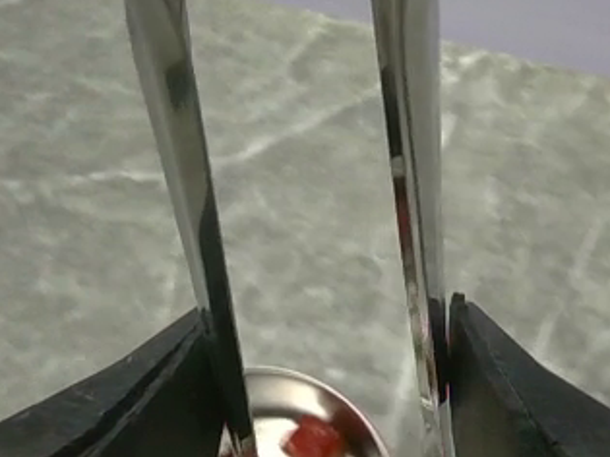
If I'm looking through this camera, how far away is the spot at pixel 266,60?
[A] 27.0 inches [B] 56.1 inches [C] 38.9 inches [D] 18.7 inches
[D]
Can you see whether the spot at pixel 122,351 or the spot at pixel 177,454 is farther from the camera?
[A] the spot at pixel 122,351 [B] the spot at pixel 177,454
[A]
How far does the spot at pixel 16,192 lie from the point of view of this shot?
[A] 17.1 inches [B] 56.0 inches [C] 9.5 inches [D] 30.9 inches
[A]
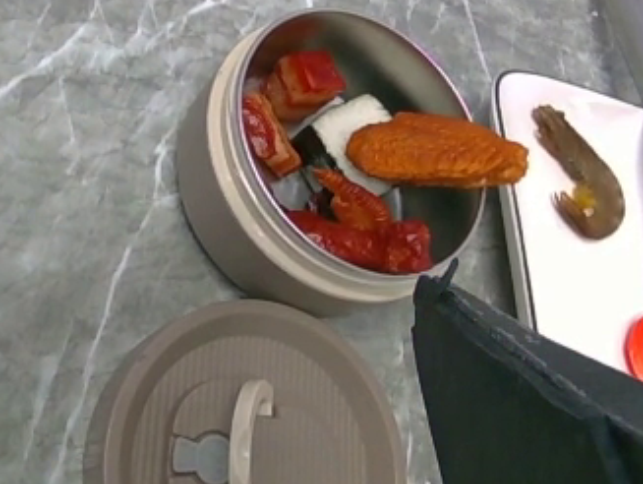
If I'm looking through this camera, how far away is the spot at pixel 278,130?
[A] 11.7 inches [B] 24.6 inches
[A]
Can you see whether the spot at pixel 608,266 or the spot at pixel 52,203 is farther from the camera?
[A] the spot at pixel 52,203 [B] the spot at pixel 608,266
[B]
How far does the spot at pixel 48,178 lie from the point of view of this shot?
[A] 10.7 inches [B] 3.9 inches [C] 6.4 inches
[A]
